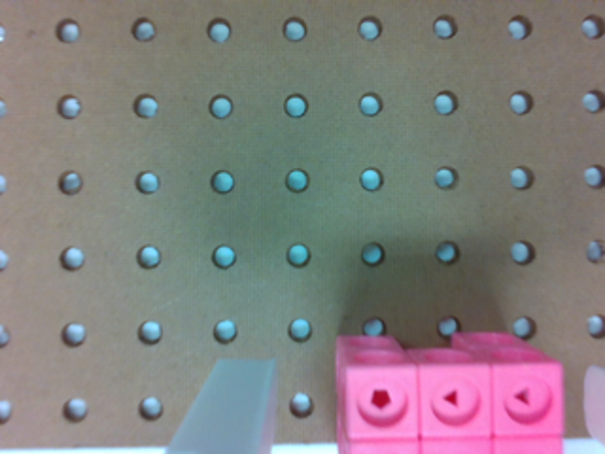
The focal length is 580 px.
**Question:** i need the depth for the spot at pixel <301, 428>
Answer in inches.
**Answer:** 7.8

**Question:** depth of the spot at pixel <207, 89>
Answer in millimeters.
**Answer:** 196

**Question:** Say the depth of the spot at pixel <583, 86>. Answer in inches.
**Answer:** 7.8

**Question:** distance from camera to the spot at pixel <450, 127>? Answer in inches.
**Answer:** 7.8

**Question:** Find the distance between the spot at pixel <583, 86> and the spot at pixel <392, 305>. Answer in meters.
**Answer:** 0.098

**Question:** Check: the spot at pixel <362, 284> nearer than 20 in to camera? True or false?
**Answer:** True

